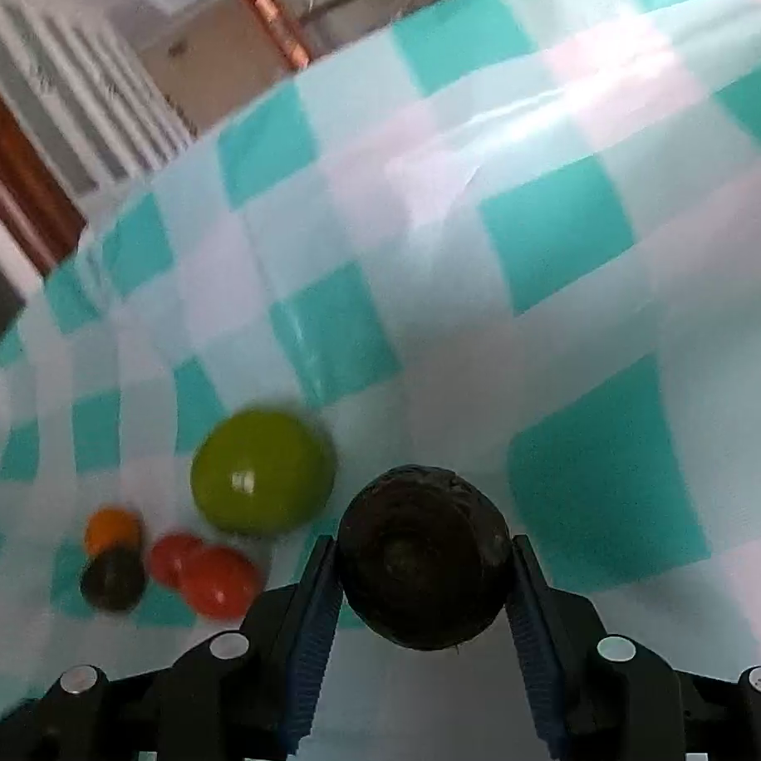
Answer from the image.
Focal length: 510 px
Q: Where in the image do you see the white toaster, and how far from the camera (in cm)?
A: no white toaster visible
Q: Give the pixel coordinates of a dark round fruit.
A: column 424, row 556
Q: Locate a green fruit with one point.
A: column 263, row 485
